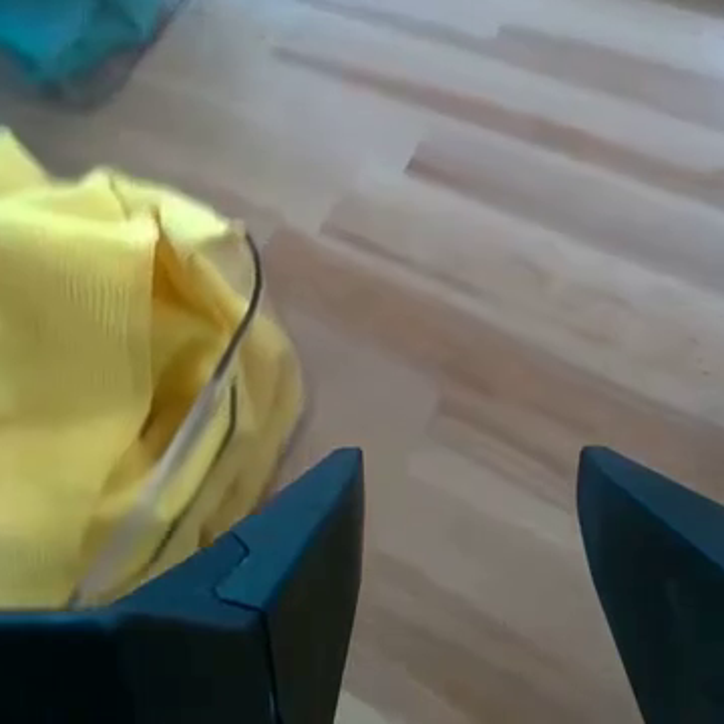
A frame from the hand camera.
[request] Where should a text box go to avoid covering the yellow cloth @ x=1, y=304, right or left?
[reply] right
[request] Which way should the gripper drift, left or right, to steer clear of the yellow cloth @ x=1, y=304?
[reply] right
